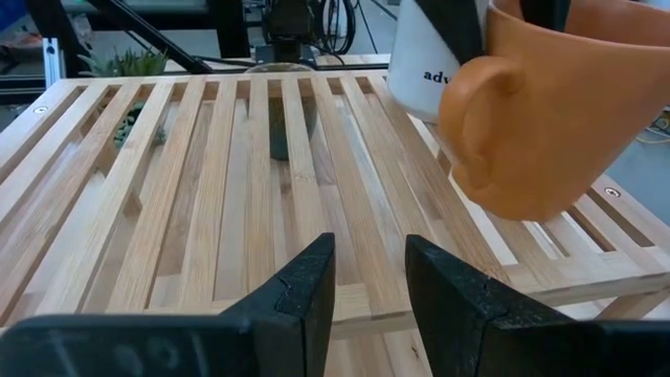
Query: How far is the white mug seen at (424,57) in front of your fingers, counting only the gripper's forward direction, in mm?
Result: 153mm
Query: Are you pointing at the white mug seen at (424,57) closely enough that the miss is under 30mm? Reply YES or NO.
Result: NO
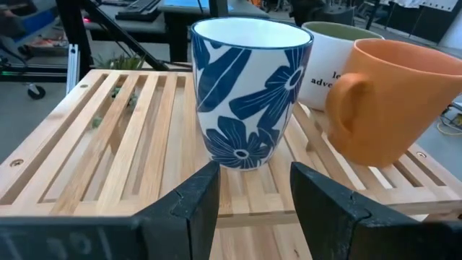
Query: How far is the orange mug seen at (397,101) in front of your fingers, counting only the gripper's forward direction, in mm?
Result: 78mm
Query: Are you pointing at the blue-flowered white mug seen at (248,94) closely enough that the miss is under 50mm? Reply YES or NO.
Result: YES
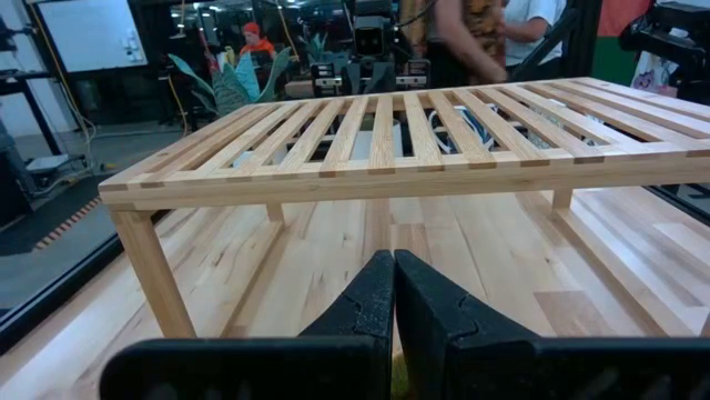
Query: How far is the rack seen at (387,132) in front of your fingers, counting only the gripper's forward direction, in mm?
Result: 165mm
